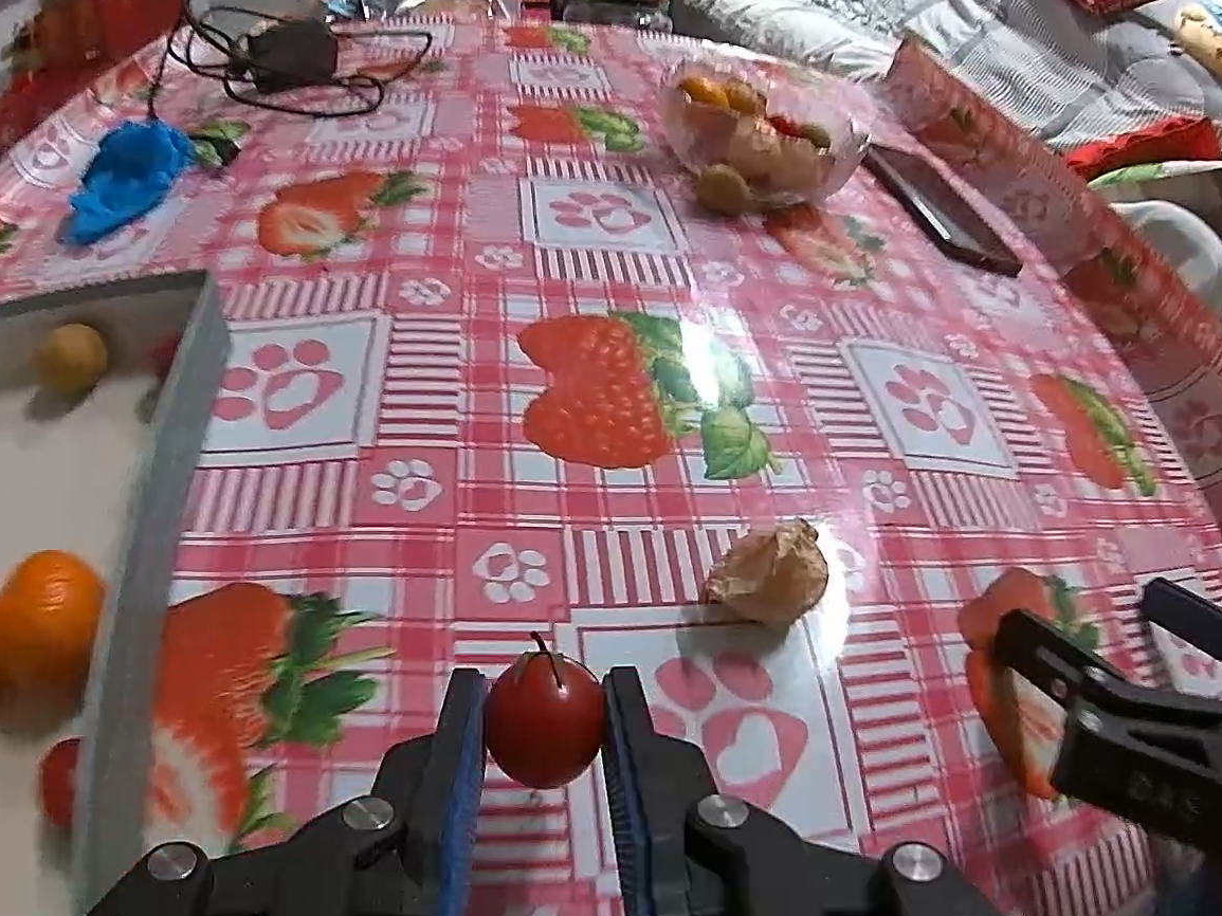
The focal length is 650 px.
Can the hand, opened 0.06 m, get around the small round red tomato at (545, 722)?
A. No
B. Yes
B
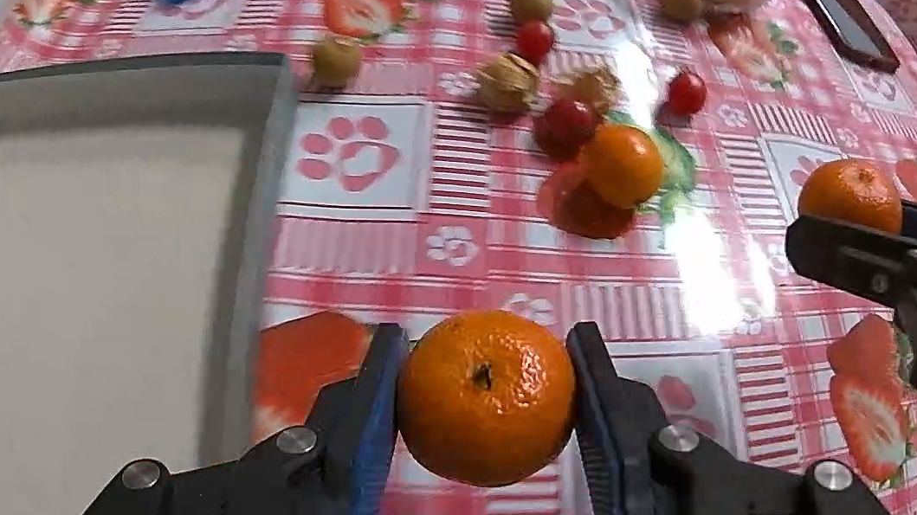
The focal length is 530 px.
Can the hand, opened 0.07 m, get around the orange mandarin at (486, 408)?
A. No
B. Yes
B
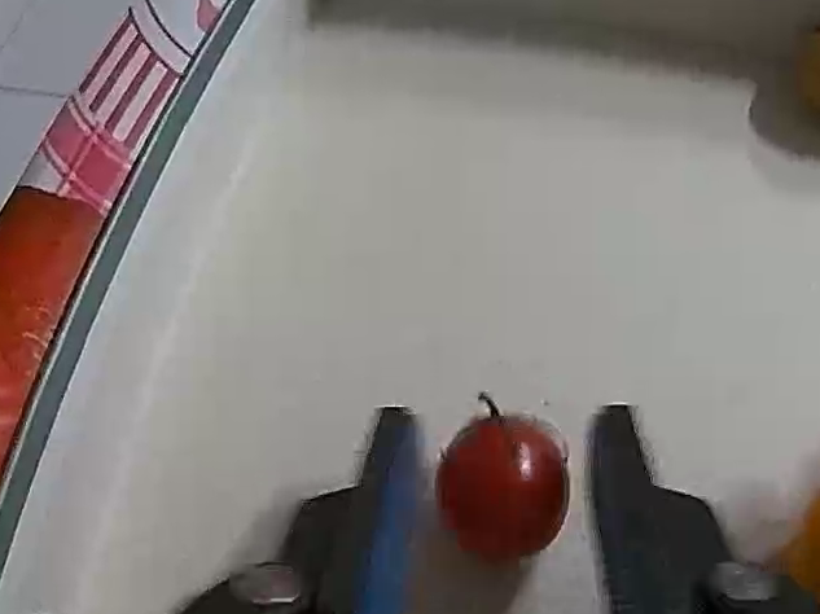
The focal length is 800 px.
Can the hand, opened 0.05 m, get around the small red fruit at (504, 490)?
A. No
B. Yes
B
